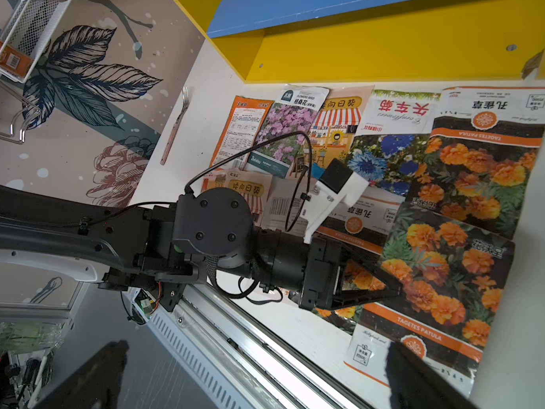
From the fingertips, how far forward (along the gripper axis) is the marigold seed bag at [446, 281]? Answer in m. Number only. 0.151
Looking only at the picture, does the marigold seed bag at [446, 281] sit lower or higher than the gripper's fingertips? higher
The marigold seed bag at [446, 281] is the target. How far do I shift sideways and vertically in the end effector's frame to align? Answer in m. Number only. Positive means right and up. [0.199, -0.102]
